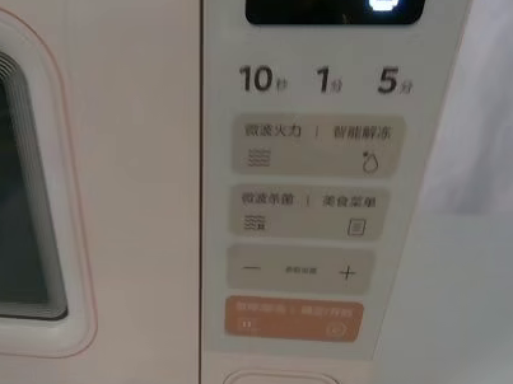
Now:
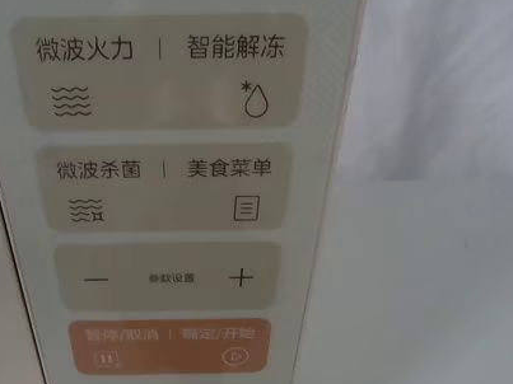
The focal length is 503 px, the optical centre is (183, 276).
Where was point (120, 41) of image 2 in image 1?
[294, 126]
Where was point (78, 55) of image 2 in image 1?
[268, 133]
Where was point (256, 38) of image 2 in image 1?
[375, 128]
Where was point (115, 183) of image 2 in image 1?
[276, 207]
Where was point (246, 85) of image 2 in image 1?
[365, 154]
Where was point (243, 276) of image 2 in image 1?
[349, 272]
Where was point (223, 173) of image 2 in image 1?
[344, 205]
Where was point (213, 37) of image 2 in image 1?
[349, 126]
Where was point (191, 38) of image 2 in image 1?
[336, 127]
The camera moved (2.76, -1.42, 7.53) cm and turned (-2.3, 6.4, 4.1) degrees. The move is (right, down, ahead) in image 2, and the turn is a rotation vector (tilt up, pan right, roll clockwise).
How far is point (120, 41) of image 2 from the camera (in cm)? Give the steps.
In image 1: (294, 126)
Lens distortion: small
Corrected for the turn = (294, 126) rotated by (2.3, -6.4, -4.1) degrees = (226, 101)
Shift in x = 226 − 120 = 106 px
Pixels from centre = 226 − 183 = 43 px
Depth = (focal length × move right − pixels from centre × move ahead) / shift = (503 × 2.76 − 43 × 7.53) / 106 = (1388.28 − 323.79) / 106 = 1064.49 / 106 = 10.0 cm
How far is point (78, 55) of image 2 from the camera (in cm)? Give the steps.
In image 1: (268, 133)
Lens distortion: small
Corrected for the turn = (268, 133) rotated by (2.3, -6.4, -4.1) degrees = (201, 109)
Shift in x = 201 − 78 = 123 px
Pixels from centre = 201 − 183 = 18 px
Depth = (focal length × move right − pixels from centre × move ahead) / shift = (503 × 2.76 − 18 × 7.53) / 123 = (1388.28 − 135.54) / 123 = 1252.74 / 123 = 10.2 cm
